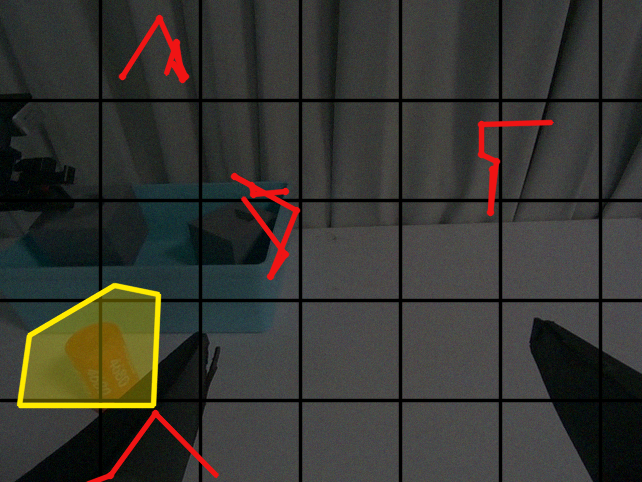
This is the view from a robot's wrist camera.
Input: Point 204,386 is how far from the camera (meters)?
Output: Approx. 0.097 meters.
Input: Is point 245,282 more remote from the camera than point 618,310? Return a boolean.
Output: False
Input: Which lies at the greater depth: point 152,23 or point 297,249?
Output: Point 297,249.
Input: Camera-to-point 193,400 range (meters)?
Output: Approx. 0.089 meters.
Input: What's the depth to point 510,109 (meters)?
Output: Approx. 0.581 meters.
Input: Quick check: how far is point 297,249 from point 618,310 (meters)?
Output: Approx. 0.449 meters.
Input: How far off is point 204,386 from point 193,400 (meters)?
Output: Approx. 0.008 meters.
